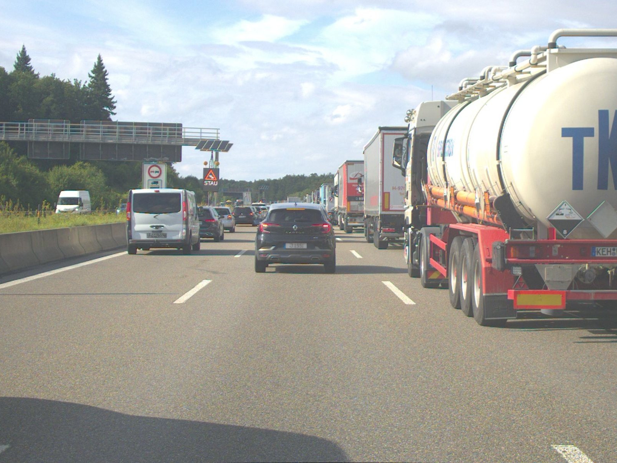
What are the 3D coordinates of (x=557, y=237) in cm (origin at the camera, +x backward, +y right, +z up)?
(-1499, 282, -6)

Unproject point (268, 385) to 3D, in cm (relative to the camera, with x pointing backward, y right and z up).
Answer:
(-1108, -34, -128)

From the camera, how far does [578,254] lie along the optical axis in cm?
1431

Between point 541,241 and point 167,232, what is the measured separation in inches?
940

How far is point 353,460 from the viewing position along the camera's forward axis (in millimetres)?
7995

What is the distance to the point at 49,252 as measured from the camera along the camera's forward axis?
3354 cm

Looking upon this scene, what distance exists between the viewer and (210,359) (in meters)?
13.0

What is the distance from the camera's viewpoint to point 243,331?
51.7 ft

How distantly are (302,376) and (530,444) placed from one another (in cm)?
355

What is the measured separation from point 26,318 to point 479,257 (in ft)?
20.0

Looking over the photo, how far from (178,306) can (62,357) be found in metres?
6.39

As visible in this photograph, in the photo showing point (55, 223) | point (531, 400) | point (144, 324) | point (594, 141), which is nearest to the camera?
point (531, 400)

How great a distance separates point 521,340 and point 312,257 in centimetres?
1377

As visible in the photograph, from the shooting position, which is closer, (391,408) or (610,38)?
(391,408)

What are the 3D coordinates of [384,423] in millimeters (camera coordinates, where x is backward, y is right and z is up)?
(-9394, 540, -1354)

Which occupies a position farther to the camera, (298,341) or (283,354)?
(298,341)

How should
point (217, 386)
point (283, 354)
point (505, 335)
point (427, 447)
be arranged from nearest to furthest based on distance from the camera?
point (427, 447), point (217, 386), point (283, 354), point (505, 335)

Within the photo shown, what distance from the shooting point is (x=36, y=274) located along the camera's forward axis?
27.9 metres

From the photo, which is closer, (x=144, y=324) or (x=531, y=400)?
(x=531, y=400)

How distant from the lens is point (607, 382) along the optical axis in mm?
11548

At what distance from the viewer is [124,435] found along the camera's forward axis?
8794 millimetres

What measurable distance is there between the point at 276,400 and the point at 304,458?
90.2 inches

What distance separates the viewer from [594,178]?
1449 centimetres
